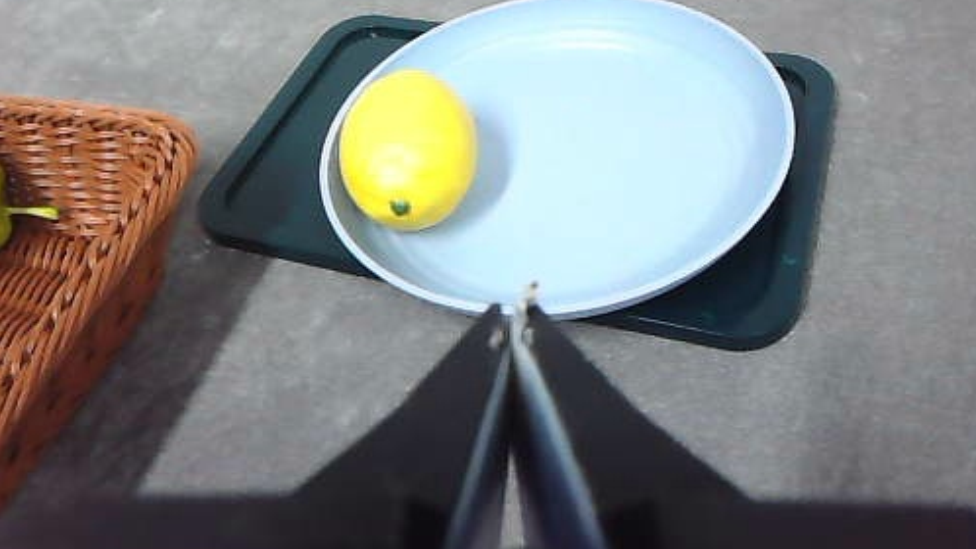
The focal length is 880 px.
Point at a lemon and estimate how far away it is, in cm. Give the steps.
Position in the image: (406, 146)
Opposite edges: (361, 209), (454, 93)
Size in the image = √((454 − 361)² + (209 − 93)²) = 149 px
True size ≈ 6.2 cm
Depth = focal length × true size / size in the image = 880 × 6.2 / 149 = 36.6 cm
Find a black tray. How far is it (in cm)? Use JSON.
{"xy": [777, 277], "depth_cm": 33.1}
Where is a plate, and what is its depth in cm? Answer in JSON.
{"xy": [655, 130], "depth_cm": 39.0}
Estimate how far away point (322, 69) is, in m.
0.471
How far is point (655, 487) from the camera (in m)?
0.080
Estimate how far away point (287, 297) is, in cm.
37.2
